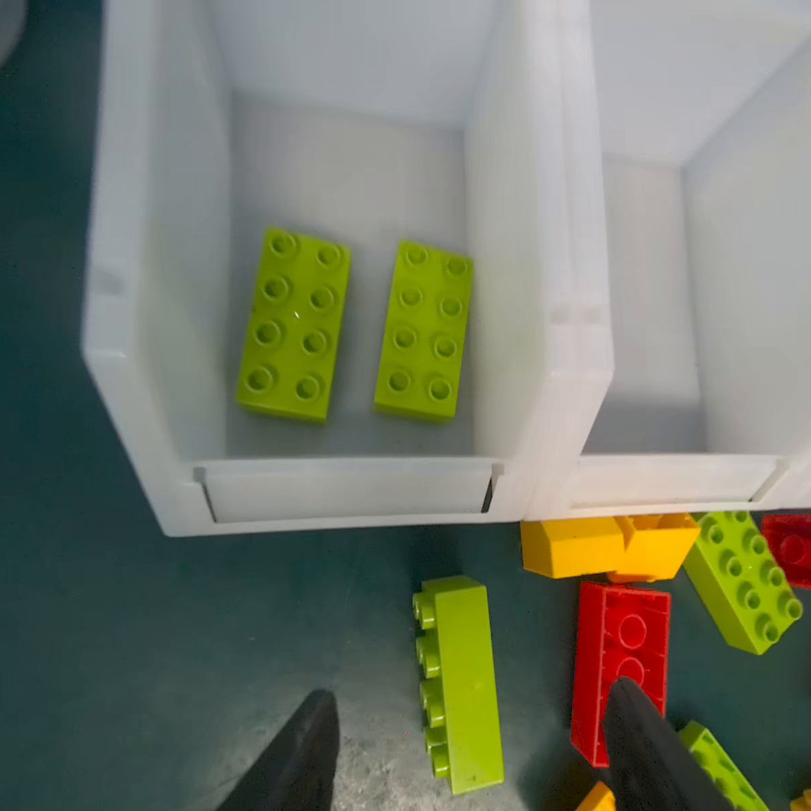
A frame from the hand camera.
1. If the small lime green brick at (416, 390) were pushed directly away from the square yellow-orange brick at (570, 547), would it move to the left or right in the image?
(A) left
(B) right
A
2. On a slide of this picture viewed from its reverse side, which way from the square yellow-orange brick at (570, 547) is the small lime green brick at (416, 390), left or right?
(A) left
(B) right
B
